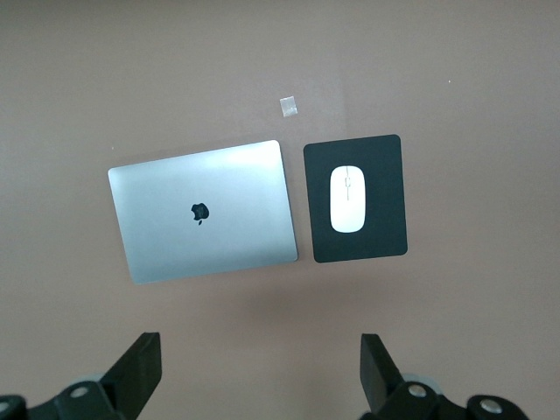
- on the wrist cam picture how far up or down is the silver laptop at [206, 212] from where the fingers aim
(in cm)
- Up by 2.8 cm.
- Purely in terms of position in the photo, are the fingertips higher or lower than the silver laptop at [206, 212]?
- Lower.
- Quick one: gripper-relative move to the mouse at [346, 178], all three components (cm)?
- Right by 11.8 cm; up by 8.5 cm; forward by 42.0 cm.
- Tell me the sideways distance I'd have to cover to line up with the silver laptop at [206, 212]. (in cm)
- Left by 12.0 cm.
